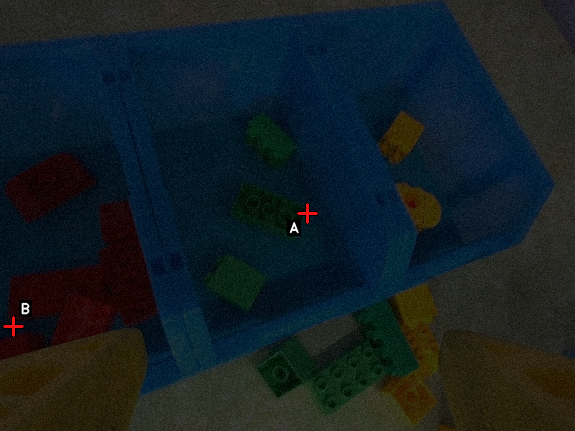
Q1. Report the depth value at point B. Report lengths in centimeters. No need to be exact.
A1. The estimated depth of point B from the camera is 27 cm.

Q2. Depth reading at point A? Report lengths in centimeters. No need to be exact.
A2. The camera sees point A at a depth of 35 cm.

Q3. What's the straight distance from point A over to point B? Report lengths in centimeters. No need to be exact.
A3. Point B lies at a distance from point A of about 26 cm.

